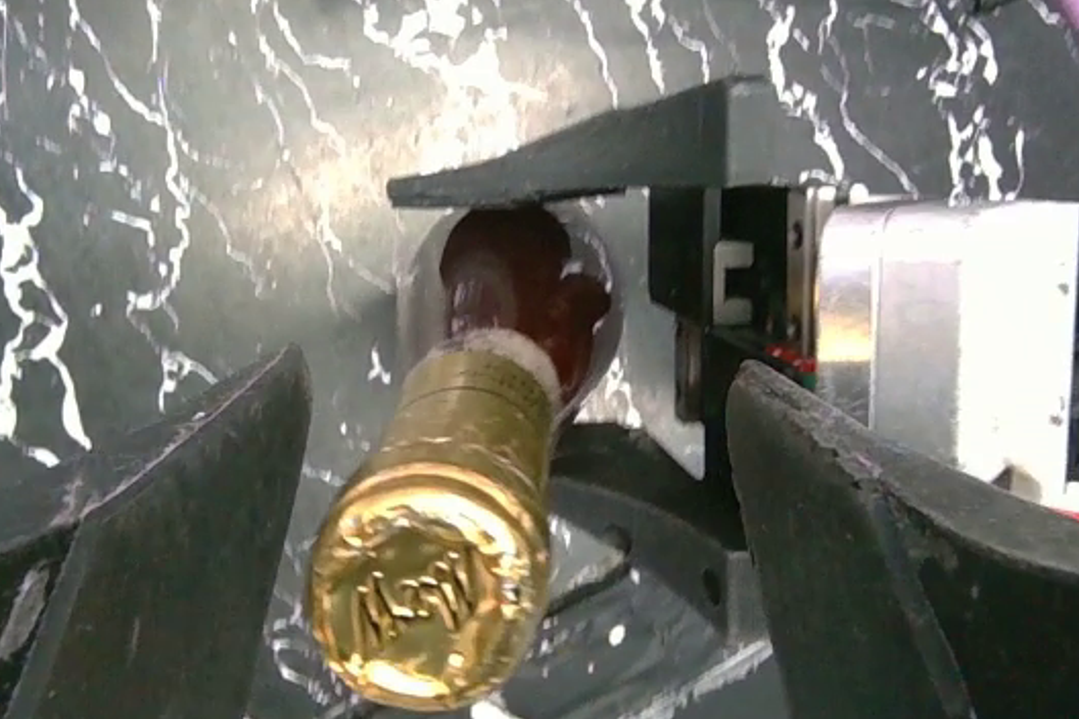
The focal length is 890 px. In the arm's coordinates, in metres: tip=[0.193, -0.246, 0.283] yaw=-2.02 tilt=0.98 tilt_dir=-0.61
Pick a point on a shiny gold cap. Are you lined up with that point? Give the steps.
Shiny gold cap: at (430, 552)
Spot straight below the gripper: (511, 370)
Error right in the picture ≈ -0.018 m
Error up in the picture ≈ -0.020 m
Picture right, in the arm's axes = (cos(yaw), sin(yaw)) = (cos(-2.02), sin(-2.02)) = (-0.434, -0.901)
Picture up, in the arm's axes = (-sin(yaw), cos(yaw)) = (0.901, -0.434)
Move = error right * picture right + error up * picture up = -0.018 * (-0.434, -0.901) + (-0.020) * (0.901, -0.434) = (-0.010, 0.025) m
Goal = tip + move = (0.193, -0.246) + (-0.010, 0.025) = (0.183, -0.221) m
Distance to move = sqrt((-0.010)^2 + 0.025^2) = 0.027 m
Lined up (within 0.02 m)? 0.027 >= 0.02, so no
